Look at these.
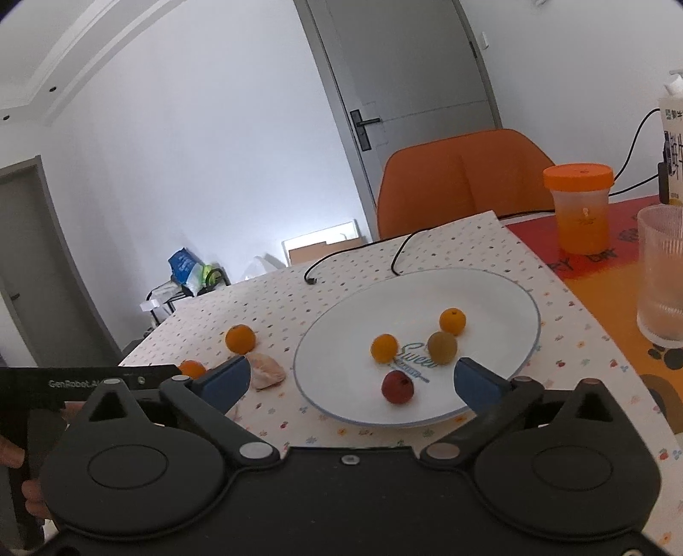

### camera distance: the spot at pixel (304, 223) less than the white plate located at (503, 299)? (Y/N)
N

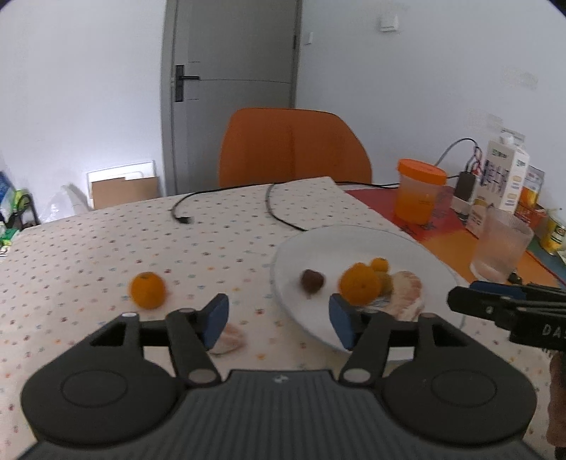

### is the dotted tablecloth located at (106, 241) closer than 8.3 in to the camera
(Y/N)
N

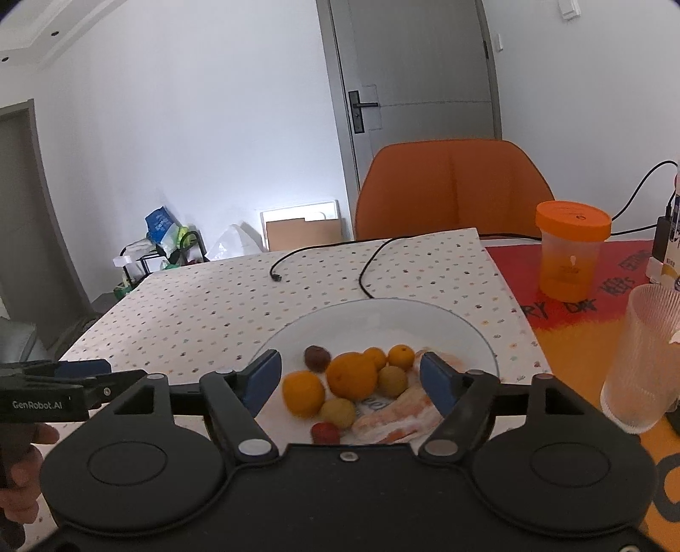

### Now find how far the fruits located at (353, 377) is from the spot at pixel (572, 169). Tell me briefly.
Straight line: 44 in.

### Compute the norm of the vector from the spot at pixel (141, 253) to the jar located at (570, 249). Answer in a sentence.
That's roughly 88 in.

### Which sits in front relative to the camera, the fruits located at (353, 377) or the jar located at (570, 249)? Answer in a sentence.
The fruits are closer to the camera.

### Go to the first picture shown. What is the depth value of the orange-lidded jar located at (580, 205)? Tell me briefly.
Maybe 12 in.

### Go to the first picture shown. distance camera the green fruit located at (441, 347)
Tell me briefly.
Estimated at 10 in.

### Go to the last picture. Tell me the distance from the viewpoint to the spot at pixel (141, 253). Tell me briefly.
Somewhere near 71 in.

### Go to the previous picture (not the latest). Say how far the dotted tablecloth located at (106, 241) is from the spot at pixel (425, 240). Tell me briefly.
About 20 in.

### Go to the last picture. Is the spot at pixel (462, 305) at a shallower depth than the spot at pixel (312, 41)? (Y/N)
Y

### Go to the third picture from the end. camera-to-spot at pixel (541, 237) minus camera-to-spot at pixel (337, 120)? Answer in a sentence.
I'd say -45 in.

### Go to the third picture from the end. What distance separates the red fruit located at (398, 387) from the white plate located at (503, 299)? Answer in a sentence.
It comes to 5 in.

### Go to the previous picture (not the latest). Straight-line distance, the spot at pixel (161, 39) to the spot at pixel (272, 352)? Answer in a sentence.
The distance is about 67 in.

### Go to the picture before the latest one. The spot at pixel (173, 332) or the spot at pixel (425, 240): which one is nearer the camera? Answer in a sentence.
It's the spot at pixel (173, 332).

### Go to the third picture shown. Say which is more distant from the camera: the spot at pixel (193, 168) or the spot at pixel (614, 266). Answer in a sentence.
The spot at pixel (193, 168) is further.

